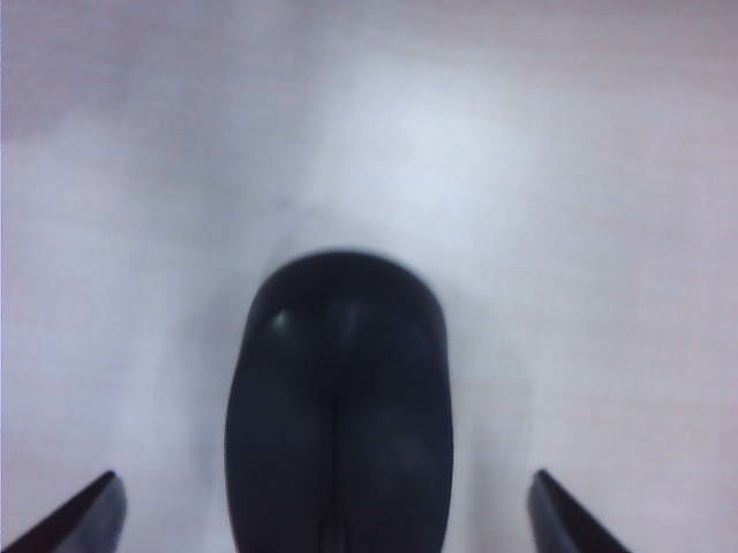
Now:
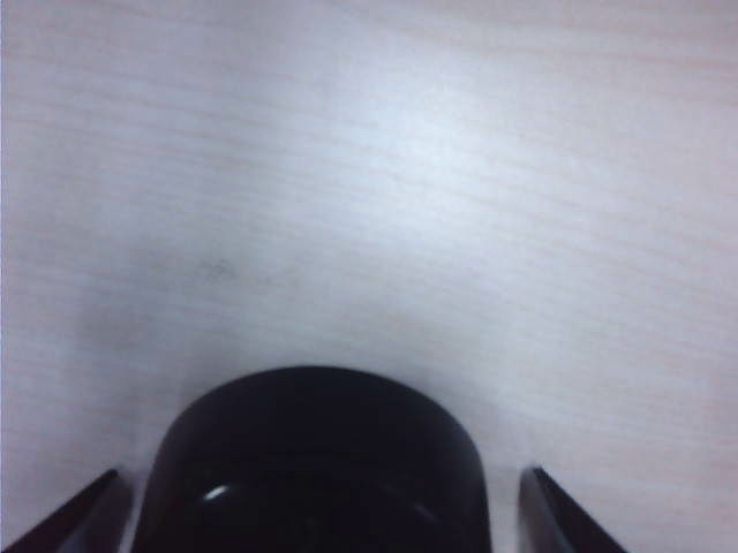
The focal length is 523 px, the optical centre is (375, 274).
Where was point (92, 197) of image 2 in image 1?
[216, 174]
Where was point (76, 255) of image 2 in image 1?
[206, 208]
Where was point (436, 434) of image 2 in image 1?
[420, 301]
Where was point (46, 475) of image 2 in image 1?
[184, 343]
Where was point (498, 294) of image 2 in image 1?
[460, 229]
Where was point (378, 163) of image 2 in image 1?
[386, 151]
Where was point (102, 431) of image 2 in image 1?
[219, 315]
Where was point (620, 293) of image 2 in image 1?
[534, 227]
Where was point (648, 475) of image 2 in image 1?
[555, 339]
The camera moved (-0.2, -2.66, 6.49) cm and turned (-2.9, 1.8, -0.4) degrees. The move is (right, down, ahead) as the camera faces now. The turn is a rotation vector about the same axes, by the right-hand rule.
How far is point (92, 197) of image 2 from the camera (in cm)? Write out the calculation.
Match in image 1: (216, 174)
Lens distortion: small
With the camera's turn undone = (216, 174) rotated by (2.9, -1.8, 0.4) degrees = (197, 144)
Parallax in x = 197 − 92 = 105 px
Pixels from centre = 197 − 375 = -178 px
Depth = (focal length × move right − pixels from centre × move ahead) / parallax = (523 × (-0.2) − (-178) × 6.49) / 105 = (-104.6 − (-1155.22)) / 105 = 1050.62 / 105 = 10.0 cm
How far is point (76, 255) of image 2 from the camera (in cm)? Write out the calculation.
Match in image 1: (206, 208)
Lens distortion: small
With the camera's turn undone = (206, 208) rotated by (2.9, -1.8, 0.4) degrees = (187, 179)
Parallax in x = 187 − 76 = 111 px
Pixels from centre = 187 − 375 = -188 px
Depth = (focal length × move right − pixels from centre × move ahead) / parallax = (523 × (-0.2) − (-188) × 6.49) / 111 = (-104.6 − (-1220.12)) / 111 = 1115.52 / 111 = 10.0 cm
